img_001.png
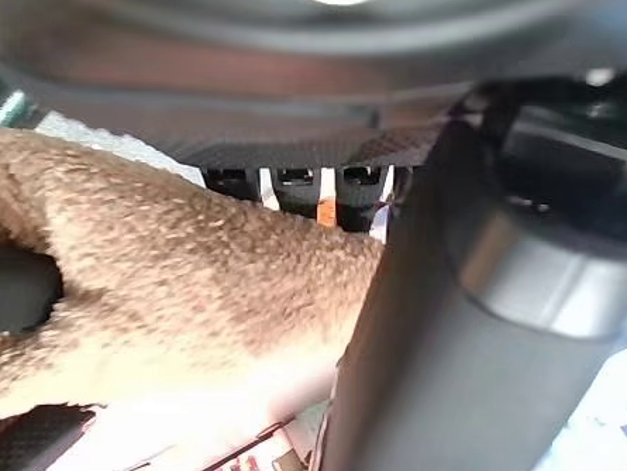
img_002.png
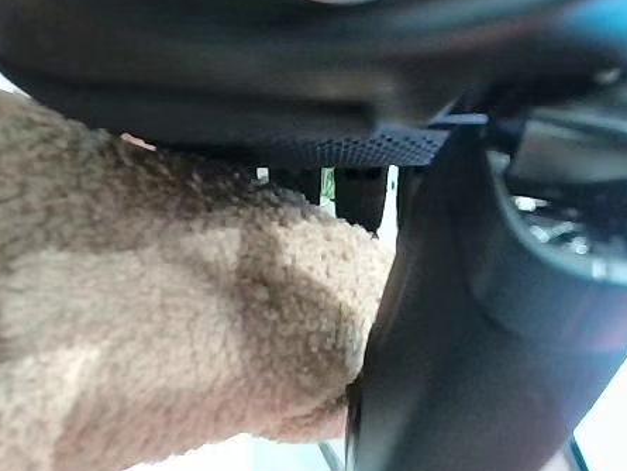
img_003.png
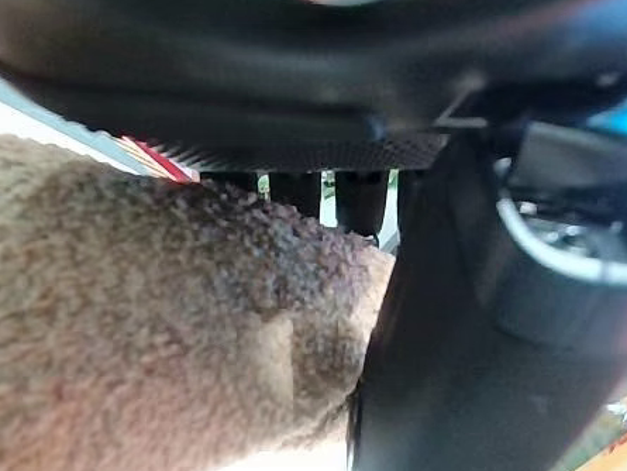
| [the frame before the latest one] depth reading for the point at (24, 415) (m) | 0.059 |
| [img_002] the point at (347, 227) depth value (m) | 0.096 |
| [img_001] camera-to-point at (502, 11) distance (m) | 0.045 |
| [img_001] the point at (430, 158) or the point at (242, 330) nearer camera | point at (430, 158) |
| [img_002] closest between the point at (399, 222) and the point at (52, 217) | point at (52, 217) |
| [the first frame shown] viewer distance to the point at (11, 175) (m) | 0.101 |
